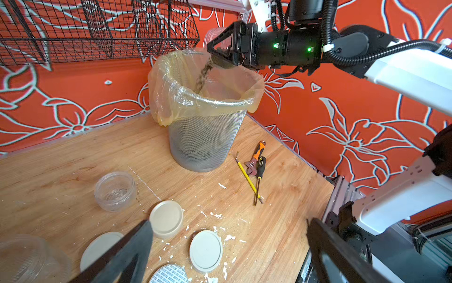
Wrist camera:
(1) how far forward must the claw go to be level with the grey bin at <202, 141>
Solution: about 33.7 cm
(2) is the gripper right of the grey bin at <202, 141>
Return a boolean.
Solution: true
